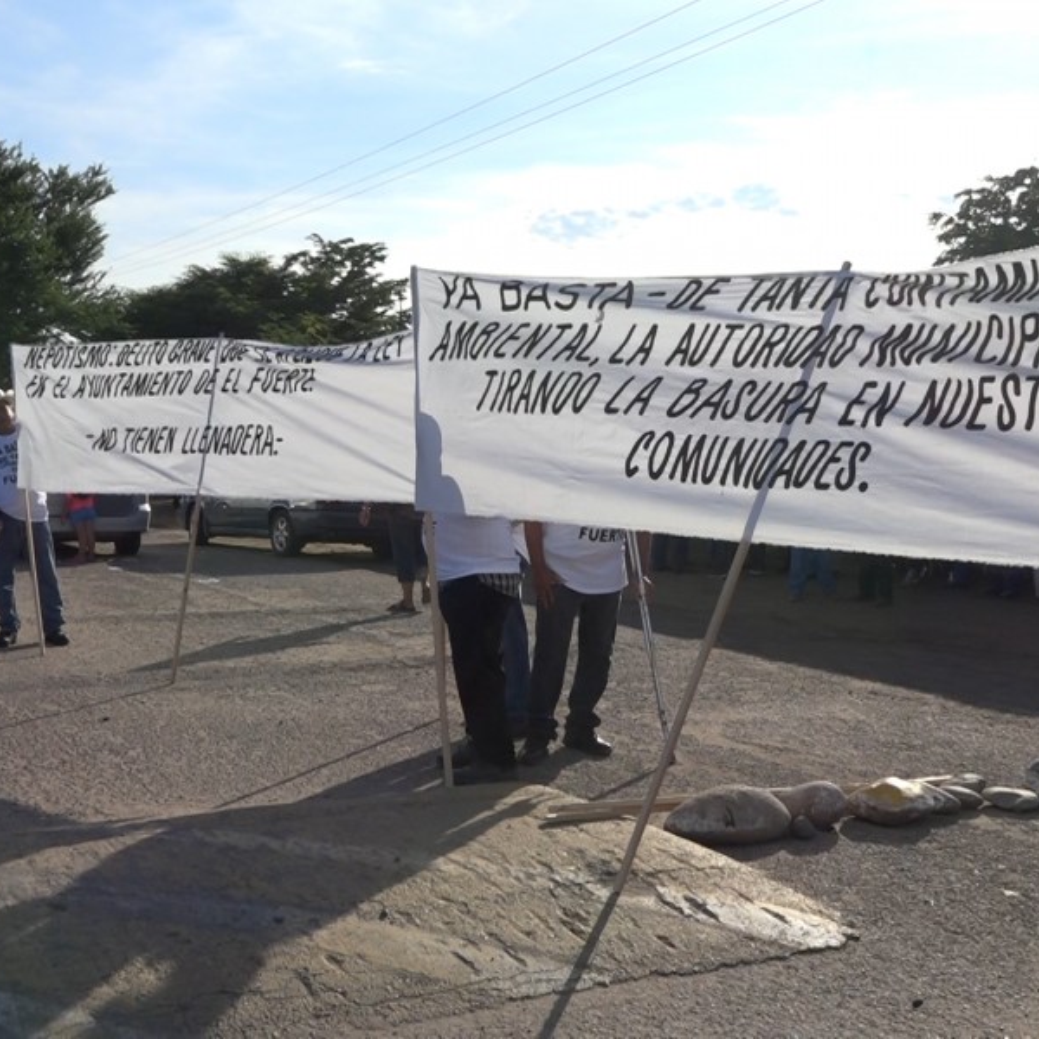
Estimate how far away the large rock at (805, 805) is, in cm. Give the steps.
Endpoints: (773, 795), (846, 795)
True size ≈ 32.1 cm
Size in pixels = 846 − 773 = 73 px
Focal length ≈ 1570 px
Depth = focal length × true size ÷ size in pixels = 1570 × 32.1 ÷ 73 = 690.4 cm
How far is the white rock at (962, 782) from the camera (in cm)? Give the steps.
Endpoints: (943, 785), (986, 781)
True size ≈ 20.7 cm
Size in pixels = √((986 − 943)² + (785 − 781)²) = 43 px
Depth = focal length × true size ÷ size in pixels = 1570 × 20.7 ÷ 43 = 755.8 cm
